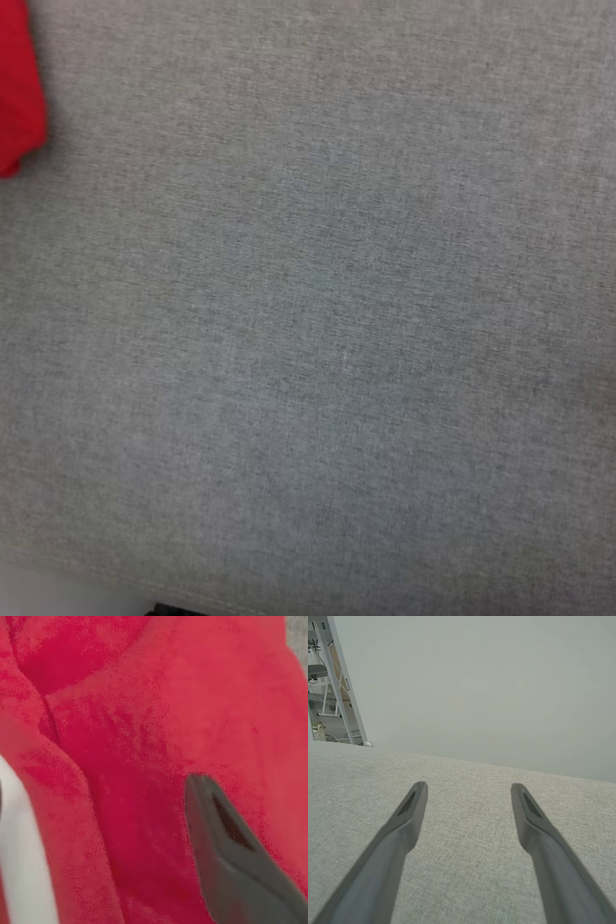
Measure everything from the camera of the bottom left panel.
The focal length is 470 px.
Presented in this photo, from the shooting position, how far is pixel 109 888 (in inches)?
4.06

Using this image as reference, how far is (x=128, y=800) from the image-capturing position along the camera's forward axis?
0.119 m

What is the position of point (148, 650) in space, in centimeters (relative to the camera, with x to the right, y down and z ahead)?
(-0.1, -3.2, 12.4)

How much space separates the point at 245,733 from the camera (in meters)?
0.128

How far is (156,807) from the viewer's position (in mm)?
117

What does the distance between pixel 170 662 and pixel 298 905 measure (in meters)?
0.070

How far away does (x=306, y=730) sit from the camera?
14.0 centimetres

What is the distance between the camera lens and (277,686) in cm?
13.9

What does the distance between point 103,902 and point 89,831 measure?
0.056ft

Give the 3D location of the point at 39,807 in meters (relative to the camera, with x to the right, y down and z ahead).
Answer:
(-0.028, 0.009, 0.110)

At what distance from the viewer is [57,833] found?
107mm

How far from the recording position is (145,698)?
11.9cm

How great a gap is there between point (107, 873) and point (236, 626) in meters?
0.079

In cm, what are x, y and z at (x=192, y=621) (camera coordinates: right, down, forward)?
(1.0, -4.1, 13.0)

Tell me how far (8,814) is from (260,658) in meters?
0.083

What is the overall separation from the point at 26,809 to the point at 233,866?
52 mm

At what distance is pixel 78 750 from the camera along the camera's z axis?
123 millimetres
